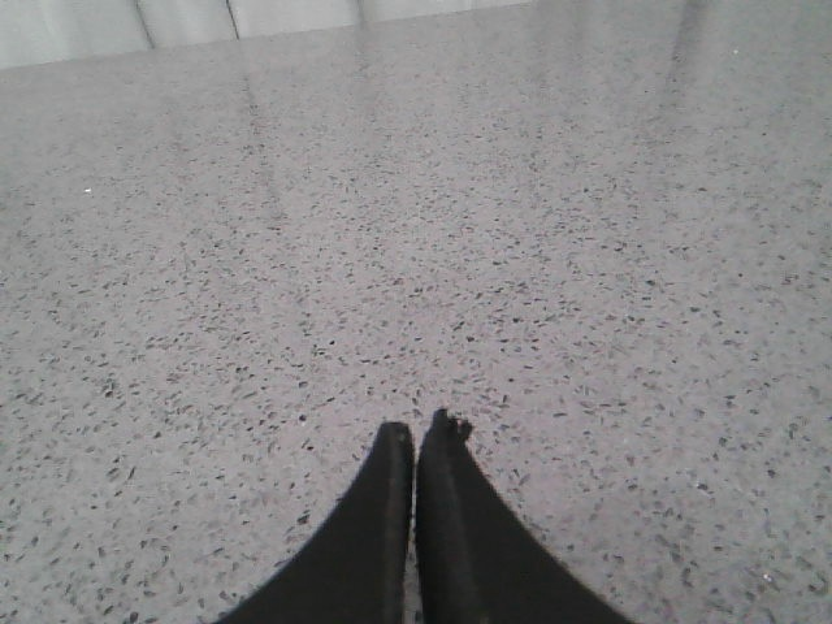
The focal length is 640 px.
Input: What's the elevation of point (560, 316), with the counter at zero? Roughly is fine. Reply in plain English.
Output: Measured up from the counter, point (560, 316) is at 0 cm.
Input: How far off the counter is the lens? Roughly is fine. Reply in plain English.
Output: The camera is 14 cm above the counter.
